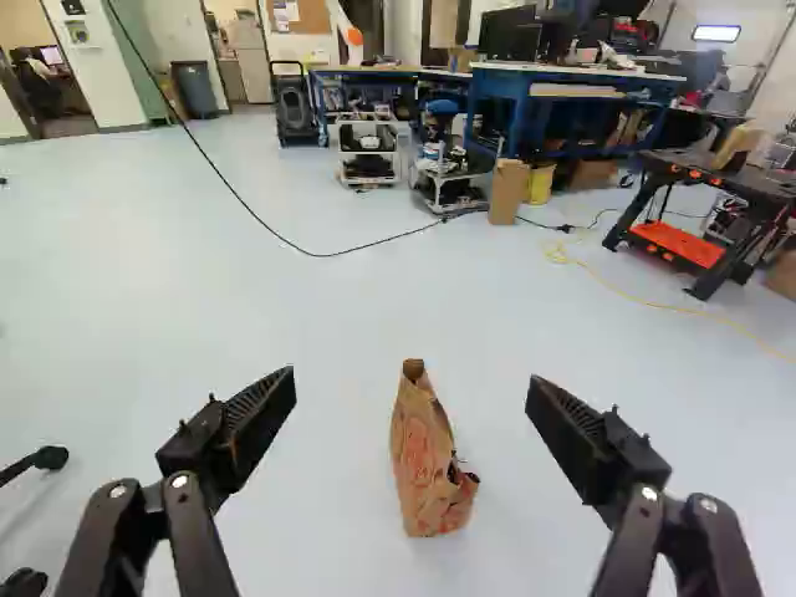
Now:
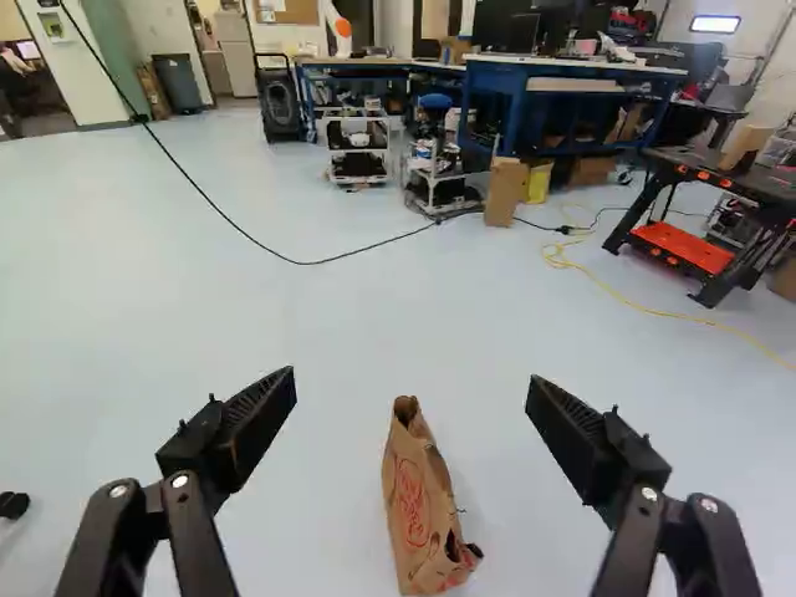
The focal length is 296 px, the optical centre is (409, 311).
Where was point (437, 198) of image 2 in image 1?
[443, 197]
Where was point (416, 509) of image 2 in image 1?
[421, 456]
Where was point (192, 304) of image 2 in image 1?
[214, 290]
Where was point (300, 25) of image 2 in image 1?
[313, 34]
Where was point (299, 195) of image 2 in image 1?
[311, 195]
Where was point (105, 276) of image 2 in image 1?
[132, 265]
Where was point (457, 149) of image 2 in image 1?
[463, 152]
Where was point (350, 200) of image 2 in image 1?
[360, 200]
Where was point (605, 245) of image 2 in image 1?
[604, 243]
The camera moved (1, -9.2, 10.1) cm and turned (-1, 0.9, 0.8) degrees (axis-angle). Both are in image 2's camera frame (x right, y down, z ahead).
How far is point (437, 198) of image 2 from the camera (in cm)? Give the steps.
Match in image 1: (443, 197)
Lens distortion: small
With the camera's turn undone = (443, 197) rotated by (1, -0.9, -0.8) degrees = (437, 191)
Shift in y = 191 - 198 = -7 px, too small to triangulate
Depth by eye ≈ 231.2 cm
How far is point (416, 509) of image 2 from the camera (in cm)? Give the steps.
Match in image 1: (421, 456)
Lens distortion: small
With the camera's turn undone = (421, 456) rotated by (1, -0.9, -0.8) degrees = (418, 449)
Shift in y = 449 - 509 = -60 px
Pixels from centre = 449 - 311 = 138 px
Depth = (focal length * move down - pixels from centre * move ahead) / shift = (296 * (-9.2) - 138 * 10.1) / (-60) = (-2723.2 - 1393.8) / (-60) = -4117 / (-60) = 68.6 cm
